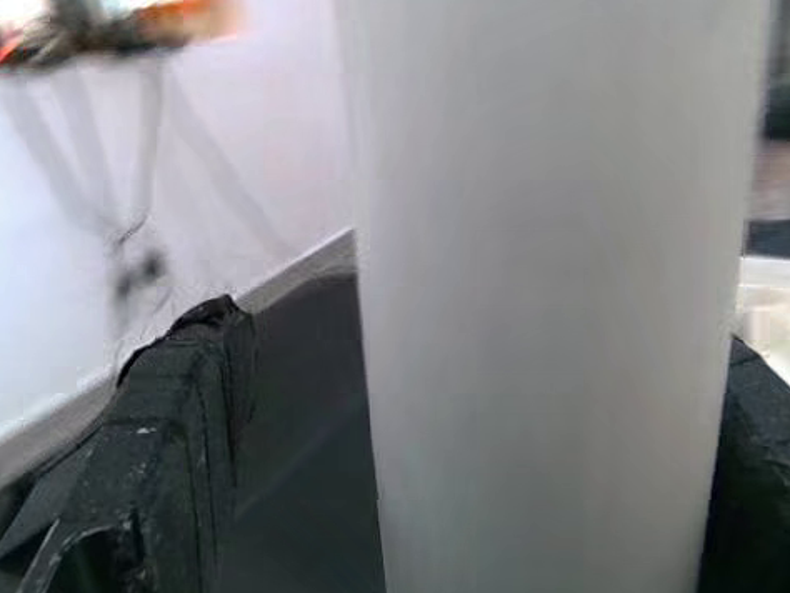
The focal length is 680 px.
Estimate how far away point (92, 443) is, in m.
0.068
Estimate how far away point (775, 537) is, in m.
0.062
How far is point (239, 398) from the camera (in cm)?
9.5
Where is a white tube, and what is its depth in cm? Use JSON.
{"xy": [554, 22], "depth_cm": 5.3}
